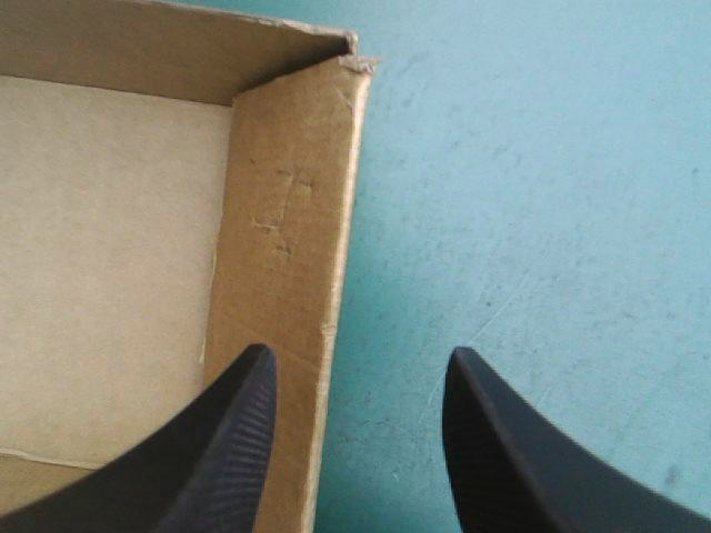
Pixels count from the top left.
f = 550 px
Query: Where do I need to move, side to side and up and down, to be pointing at the box @ (179, 141), in inches?
Result: 3.3 inches to the left / 1.0 inches up
Query: Depth of the box @ (179, 141) from the viewer, in inches?
Result: 10.2 inches
